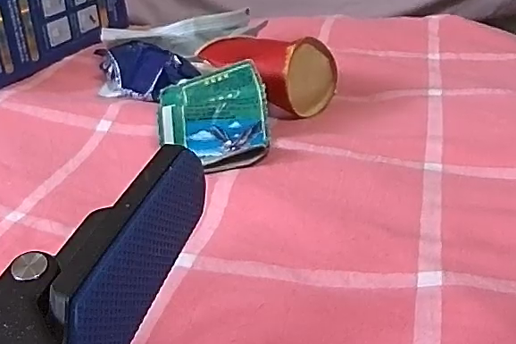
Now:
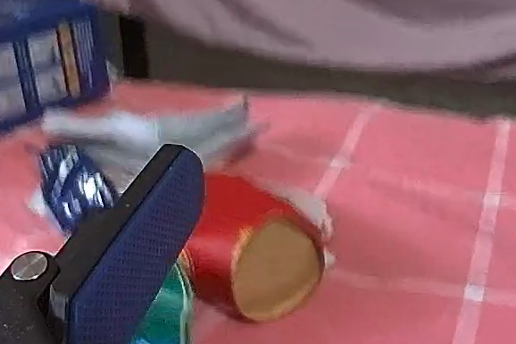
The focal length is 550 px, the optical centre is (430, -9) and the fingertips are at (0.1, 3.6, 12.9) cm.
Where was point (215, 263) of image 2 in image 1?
[274, 73]
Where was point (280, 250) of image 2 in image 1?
[312, 63]
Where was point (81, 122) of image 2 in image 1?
[130, 32]
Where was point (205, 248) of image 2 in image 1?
[265, 65]
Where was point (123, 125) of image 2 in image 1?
[165, 30]
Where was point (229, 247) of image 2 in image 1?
[282, 60]
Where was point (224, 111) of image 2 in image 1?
[234, 14]
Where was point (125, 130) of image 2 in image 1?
[168, 33]
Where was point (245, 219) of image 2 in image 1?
[286, 45]
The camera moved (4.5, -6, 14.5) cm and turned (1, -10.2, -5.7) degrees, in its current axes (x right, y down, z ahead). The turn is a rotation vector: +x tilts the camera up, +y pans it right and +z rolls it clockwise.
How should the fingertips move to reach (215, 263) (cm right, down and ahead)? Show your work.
In image 1: (274, 73)
Lens distortion: too large to triangulate
Estimated depth ~ 18.9 cm
Right of the camera ~ -8.6 cm
Down from the camera ~ 10.9 cm
From the fingertips = (right, down, depth) - fingertips = (-8.6, 10.9, 18.9) - (0.1, 3.6, 12.9) = (-8.7, 7.3, 6.0) cm
Between the fingers? no
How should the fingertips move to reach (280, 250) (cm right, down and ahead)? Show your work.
In image 1: (312, 63)
Lens distortion: too large to triangulate
Estimated depth ~ 20.8 cm
Right of the camera ~ -6.4 cm
Down from the camera ~ 11.0 cm
From the fingertips = (right, down, depth) - fingertips = (-6.4, 11.0, 20.8) - (0.1, 3.6, 12.9) = (-6.5, 7.4, 7.9) cm
Between the fingers? no
